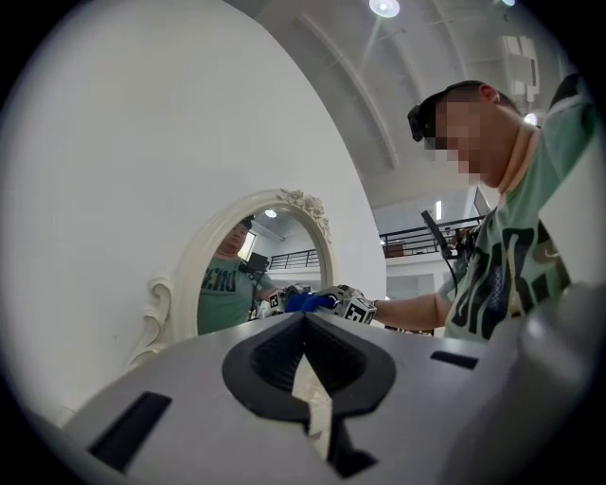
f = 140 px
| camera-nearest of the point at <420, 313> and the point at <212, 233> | point at <212, 233> |
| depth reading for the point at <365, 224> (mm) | 1296 |
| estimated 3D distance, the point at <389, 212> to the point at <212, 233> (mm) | 6268 |
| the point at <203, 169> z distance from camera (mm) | 278 |
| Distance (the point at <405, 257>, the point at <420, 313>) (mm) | 3831 |
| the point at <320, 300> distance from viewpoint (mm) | 439 |
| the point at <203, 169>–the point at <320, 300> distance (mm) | 495 |
